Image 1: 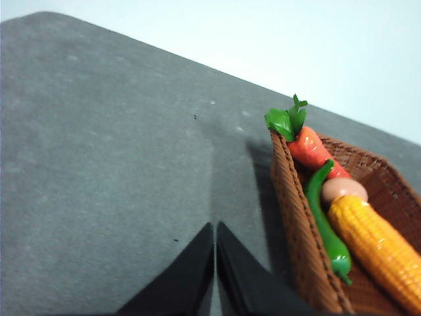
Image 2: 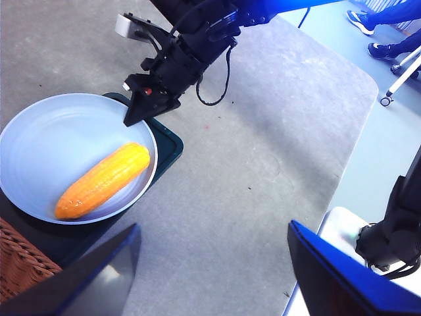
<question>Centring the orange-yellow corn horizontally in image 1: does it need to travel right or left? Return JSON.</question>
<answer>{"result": "left"}</answer>
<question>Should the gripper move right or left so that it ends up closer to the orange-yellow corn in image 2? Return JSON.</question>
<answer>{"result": "left"}</answer>
